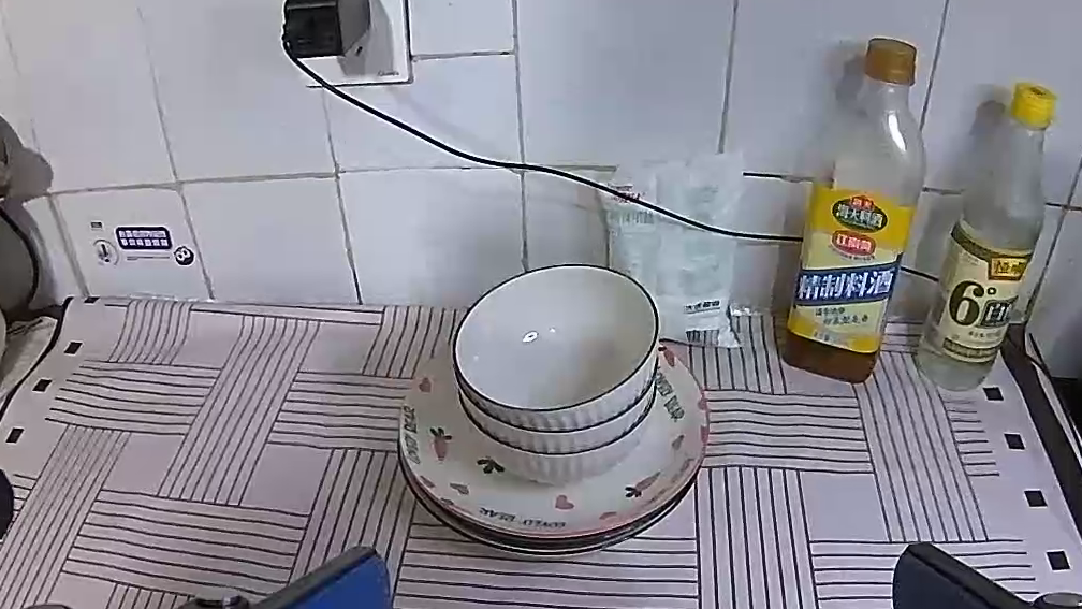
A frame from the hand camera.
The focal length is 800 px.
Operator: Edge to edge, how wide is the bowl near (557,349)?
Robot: 0.116 meters
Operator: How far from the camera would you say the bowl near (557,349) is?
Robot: 0.484 meters
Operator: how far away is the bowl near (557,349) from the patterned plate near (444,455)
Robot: 0.101 meters
